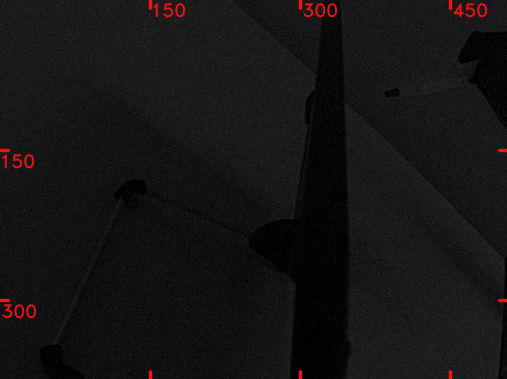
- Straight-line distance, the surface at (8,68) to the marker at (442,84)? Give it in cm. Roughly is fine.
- 32 centimeters
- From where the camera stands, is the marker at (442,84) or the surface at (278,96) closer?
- The marker at (442,84)
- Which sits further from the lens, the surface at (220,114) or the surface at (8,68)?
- The surface at (220,114)
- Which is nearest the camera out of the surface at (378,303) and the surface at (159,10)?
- The surface at (378,303)
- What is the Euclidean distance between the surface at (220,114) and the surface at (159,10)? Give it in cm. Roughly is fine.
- 21 centimeters
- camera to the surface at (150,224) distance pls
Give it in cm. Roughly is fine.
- 33 centimeters
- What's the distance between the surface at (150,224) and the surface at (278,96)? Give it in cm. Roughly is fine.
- 33 centimeters
